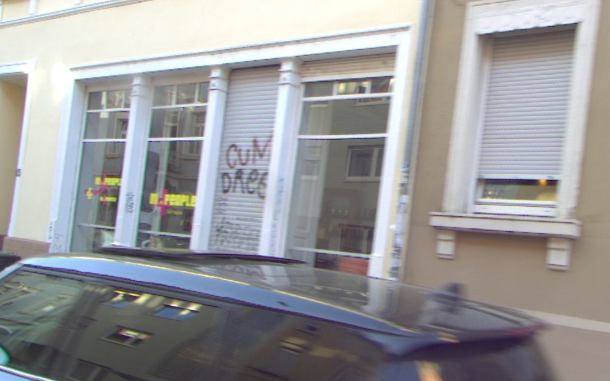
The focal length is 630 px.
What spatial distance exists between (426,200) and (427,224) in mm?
231

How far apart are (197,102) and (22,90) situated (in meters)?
5.36

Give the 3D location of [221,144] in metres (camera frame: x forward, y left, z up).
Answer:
(8.61, 1.03, 0.54)

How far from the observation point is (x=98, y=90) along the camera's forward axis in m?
10.8

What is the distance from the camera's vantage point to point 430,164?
6165mm

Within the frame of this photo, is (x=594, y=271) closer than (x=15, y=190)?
Yes

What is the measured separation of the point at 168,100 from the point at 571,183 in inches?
261

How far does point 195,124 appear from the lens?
12579mm

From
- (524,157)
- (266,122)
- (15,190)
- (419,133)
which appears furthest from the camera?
(15,190)

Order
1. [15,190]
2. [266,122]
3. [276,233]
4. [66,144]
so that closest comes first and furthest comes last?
[276,233] → [266,122] → [66,144] → [15,190]

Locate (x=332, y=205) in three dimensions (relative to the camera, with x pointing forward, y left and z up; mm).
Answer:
(13344, -600, -305)

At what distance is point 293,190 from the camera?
7772 millimetres

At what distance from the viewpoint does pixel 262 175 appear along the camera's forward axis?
26.2 ft

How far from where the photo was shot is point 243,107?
27.7 feet

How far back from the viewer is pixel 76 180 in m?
10.8

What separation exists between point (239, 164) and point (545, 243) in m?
4.26

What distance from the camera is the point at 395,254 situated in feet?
20.0

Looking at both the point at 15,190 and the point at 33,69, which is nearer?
the point at 33,69

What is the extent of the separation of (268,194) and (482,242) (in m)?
2.90

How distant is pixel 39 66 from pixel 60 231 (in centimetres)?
276

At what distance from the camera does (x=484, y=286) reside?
5.52m

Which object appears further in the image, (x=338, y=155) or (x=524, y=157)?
(x=338, y=155)

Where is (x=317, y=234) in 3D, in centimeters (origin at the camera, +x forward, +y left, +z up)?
(813, -17, -54)
